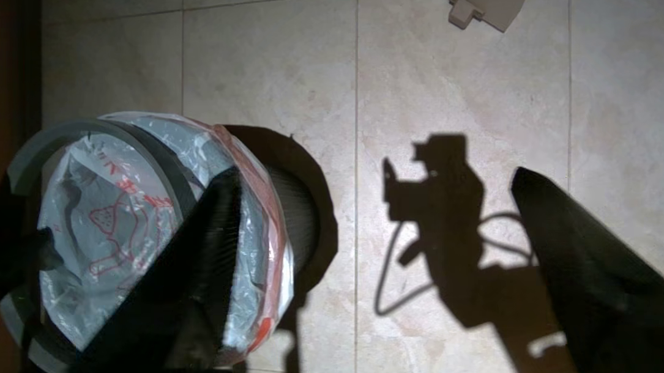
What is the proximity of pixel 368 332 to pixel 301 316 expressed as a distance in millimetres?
113

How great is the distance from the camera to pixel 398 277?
0.595 metres

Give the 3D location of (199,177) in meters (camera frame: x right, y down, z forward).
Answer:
(-0.130, -0.009, 0.392)

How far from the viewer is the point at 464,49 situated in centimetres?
57.4

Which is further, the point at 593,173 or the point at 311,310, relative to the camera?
the point at 311,310

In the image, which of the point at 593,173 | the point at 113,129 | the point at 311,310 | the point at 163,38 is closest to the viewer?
the point at 113,129

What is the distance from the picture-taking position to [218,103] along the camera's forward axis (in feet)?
2.258

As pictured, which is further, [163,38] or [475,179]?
[163,38]

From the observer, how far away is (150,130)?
393 mm

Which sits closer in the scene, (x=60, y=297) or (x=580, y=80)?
(x=60, y=297)

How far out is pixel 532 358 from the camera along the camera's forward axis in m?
0.541

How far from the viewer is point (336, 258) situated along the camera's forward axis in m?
0.622

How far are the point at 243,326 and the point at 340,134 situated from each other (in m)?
0.340

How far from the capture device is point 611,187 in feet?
1.698

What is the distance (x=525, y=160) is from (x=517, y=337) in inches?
10.04

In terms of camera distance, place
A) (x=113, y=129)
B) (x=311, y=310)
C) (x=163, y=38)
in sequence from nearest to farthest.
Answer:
(x=113, y=129) < (x=311, y=310) < (x=163, y=38)

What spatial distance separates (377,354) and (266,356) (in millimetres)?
190

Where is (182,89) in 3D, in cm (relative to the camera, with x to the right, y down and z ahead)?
(-26.4, -17.1, 70.9)

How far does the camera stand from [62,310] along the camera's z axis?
1.403 ft

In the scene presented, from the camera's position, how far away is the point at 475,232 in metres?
0.565

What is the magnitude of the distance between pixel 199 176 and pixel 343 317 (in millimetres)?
346

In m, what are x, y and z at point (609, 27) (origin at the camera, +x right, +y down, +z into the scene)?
(0.382, -0.219, 0.522)

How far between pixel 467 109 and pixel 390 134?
4.72 inches
